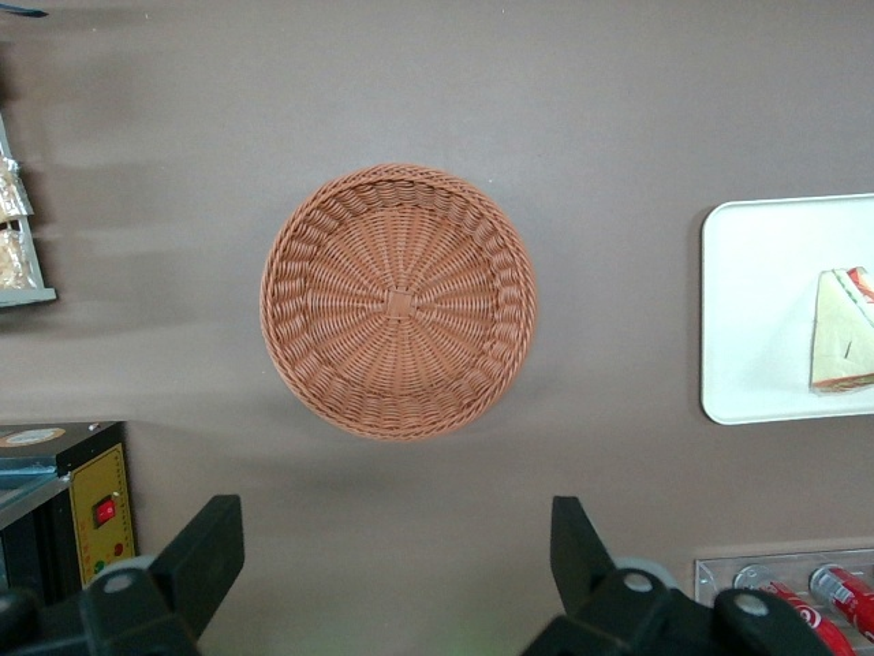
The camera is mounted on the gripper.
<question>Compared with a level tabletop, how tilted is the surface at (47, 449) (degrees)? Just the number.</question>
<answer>88</answer>
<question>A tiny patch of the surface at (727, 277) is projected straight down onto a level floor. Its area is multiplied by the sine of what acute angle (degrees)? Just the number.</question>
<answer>90</answer>
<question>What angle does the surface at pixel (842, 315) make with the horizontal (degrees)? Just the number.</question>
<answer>1</answer>
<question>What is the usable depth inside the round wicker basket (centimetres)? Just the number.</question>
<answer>4.7</answer>
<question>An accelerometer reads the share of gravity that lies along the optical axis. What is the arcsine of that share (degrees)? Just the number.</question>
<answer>83</answer>
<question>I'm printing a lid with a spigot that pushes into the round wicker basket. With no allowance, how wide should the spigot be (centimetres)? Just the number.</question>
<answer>27.5</answer>
